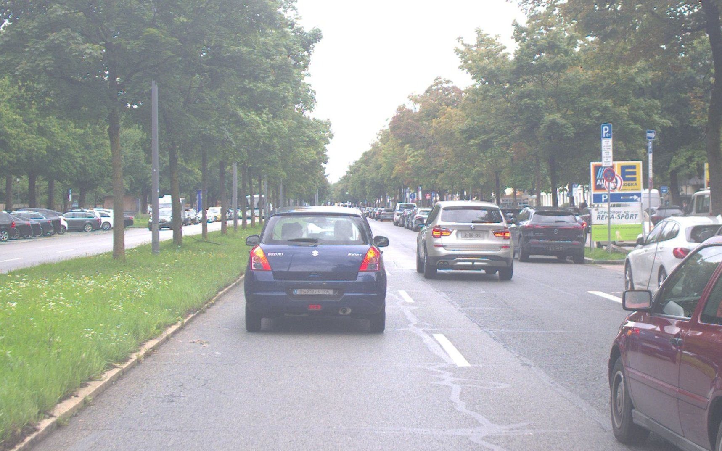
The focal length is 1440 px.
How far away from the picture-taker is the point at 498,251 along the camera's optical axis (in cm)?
2904

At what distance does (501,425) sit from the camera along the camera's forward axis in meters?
10.0

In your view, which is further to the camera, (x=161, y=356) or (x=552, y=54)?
(x=552, y=54)

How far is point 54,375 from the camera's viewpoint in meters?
9.88

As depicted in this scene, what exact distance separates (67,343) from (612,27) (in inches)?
677

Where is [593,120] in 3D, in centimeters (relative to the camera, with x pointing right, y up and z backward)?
(779, 351, -4826)

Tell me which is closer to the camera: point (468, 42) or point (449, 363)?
point (449, 363)

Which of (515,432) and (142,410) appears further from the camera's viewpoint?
(142,410)

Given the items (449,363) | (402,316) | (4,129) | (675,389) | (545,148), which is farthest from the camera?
(4,129)

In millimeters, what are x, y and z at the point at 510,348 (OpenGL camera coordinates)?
(1599, -1309, -15436)

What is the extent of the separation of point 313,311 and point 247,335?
95 cm

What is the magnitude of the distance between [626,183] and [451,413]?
34.6 meters

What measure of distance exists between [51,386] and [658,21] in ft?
81.8

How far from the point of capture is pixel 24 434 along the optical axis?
8.53 m

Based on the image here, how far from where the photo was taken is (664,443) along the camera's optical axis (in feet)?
27.2

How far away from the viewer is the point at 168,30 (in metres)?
31.5

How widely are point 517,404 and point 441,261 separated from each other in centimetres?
1845

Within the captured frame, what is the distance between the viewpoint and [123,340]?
13.1 metres

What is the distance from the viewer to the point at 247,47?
30974 millimetres

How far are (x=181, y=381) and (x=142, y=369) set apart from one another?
86 centimetres

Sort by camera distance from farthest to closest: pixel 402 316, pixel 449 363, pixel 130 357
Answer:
1. pixel 402 316
2. pixel 449 363
3. pixel 130 357

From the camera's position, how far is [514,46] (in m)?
50.7

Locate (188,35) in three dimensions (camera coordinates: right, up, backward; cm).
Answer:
(-369, 402, -3070)
